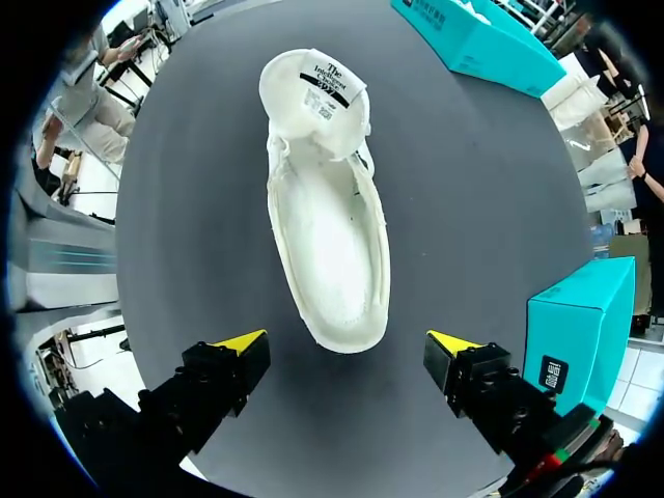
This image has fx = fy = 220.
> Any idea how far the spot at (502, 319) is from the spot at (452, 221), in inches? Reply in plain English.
That's roughly 6.2 inches.
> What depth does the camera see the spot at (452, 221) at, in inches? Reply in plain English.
About 9.6 inches from the camera.
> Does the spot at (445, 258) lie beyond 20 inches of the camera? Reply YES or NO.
NO.
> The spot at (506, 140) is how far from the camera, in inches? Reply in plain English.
Roughly 10.1 inches from the viewpoint.
